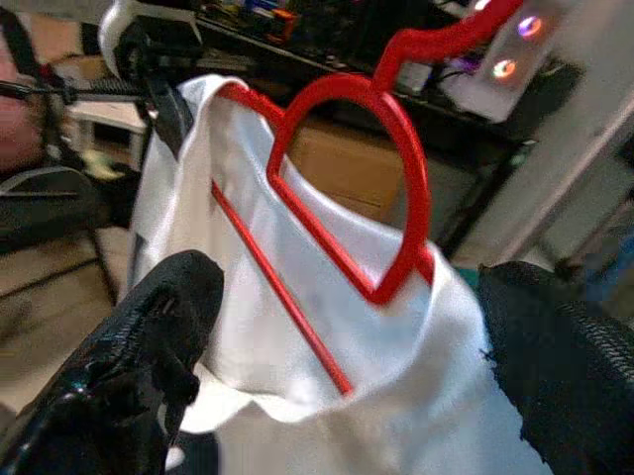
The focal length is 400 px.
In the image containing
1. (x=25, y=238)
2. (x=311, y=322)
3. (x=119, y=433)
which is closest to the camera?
(x=119, y=433)

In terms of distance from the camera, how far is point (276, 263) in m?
0.229

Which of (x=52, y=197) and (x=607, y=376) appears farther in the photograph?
(x=52, y=197)

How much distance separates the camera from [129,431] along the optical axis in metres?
0.062

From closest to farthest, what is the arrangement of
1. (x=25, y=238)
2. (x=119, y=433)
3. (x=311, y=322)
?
1. (x=119, y=433)
2. (x=311, y=322)
3. (x=25, y=238)

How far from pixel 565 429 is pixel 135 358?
72 millimetres

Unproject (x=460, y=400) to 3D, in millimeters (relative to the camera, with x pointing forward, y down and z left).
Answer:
(96, 41, -35)

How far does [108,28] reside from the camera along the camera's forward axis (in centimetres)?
28.5

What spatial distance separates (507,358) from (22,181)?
1092 millimetres

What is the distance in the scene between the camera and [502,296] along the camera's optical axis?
90 mm

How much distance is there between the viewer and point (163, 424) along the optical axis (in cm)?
7.0

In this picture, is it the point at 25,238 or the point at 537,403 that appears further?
the point at 25,238

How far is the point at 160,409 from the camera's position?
0.227ft

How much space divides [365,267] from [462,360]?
0.075m

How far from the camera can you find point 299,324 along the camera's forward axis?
0.204m

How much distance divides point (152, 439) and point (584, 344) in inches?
2.89

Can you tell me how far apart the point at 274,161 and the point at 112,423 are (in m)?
0.164

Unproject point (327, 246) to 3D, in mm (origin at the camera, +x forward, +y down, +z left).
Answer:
(180, 7, -5)

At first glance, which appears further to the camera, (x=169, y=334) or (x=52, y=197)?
(x=52, y=197)

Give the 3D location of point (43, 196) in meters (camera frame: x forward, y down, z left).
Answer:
(0.901, -0.081, 0.616)

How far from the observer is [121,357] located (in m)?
0.062

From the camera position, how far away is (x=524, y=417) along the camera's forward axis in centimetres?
7.9
